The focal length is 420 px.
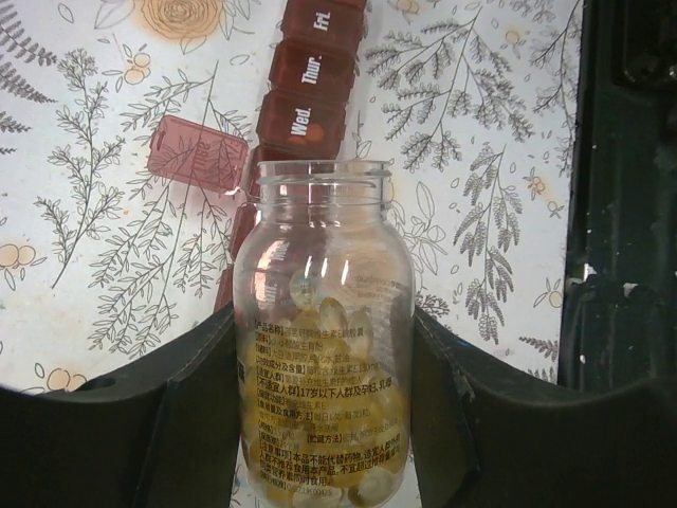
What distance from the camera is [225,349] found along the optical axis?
107 millimetres

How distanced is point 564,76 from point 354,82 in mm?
132

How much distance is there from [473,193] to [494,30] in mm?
109

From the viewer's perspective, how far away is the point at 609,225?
0.773ft

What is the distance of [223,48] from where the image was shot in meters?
0.221

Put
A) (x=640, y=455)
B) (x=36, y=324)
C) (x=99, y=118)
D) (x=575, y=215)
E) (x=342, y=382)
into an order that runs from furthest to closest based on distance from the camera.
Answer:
(x=575, y=215), (x=99, y=118), (x=36, y=324), (x=342, y=382), (x=640, y=455)

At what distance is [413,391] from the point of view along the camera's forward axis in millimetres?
117

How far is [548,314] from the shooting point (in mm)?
216

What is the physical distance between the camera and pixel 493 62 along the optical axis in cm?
24.4

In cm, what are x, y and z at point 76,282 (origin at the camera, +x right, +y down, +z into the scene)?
(-11.5, 1.1, 18.6)

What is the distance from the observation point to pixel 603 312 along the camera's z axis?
8.81 inches

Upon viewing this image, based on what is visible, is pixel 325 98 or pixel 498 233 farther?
pixel 498 233

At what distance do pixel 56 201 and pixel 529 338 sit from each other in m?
0.241

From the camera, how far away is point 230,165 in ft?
0.603

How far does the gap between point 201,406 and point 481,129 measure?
21.2 cm

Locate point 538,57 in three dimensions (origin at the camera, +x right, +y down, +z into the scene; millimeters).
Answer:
(127, -122, 250)

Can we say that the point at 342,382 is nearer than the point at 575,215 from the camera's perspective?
Yes

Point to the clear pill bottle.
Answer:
[323, 392]
